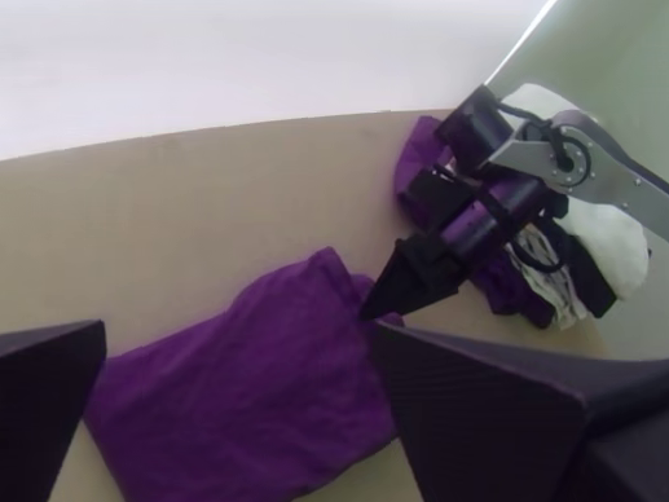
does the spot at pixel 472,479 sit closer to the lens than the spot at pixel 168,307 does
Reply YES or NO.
YES
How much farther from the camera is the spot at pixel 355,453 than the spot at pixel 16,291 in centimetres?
7.4
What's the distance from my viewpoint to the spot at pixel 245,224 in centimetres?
47.0
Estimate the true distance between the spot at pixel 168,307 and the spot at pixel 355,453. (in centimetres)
22.2
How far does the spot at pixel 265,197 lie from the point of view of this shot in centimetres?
50.1
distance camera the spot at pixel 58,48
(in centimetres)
40.4
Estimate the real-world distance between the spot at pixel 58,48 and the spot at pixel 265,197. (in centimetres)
30.6
